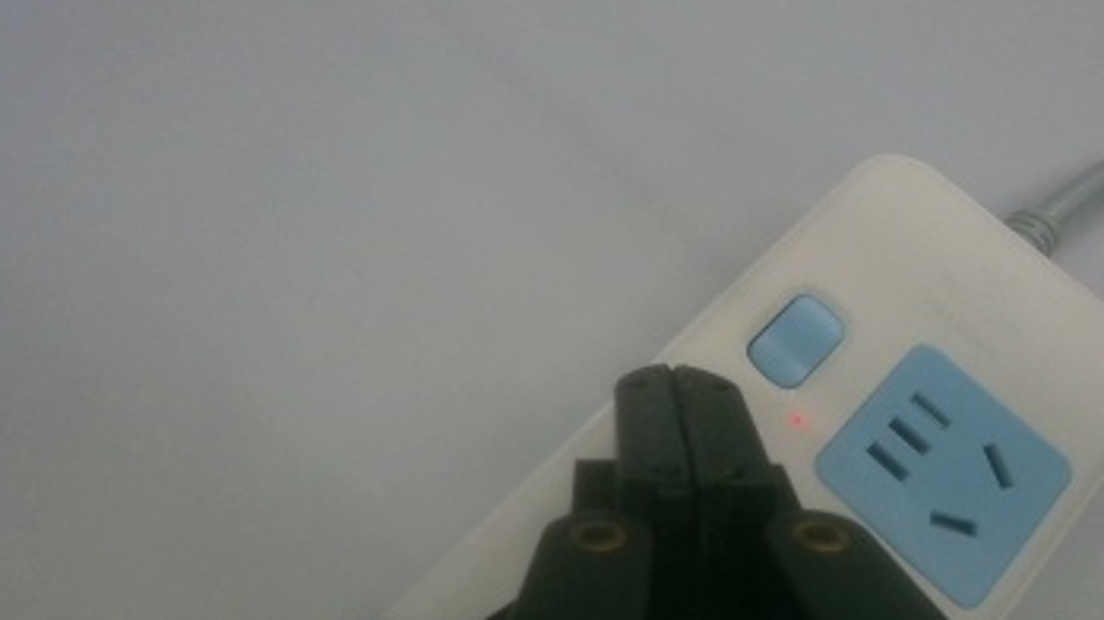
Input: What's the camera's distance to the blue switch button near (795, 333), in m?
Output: ~0.122 meters
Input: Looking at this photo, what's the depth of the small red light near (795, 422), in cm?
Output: ~11.7 centimeters
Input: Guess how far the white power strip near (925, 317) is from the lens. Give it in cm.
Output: ~12.5 centimeters
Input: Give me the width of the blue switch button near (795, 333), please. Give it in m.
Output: ~0.011 meters
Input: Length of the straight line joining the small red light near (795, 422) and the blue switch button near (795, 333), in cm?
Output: ~1.7 centimeters
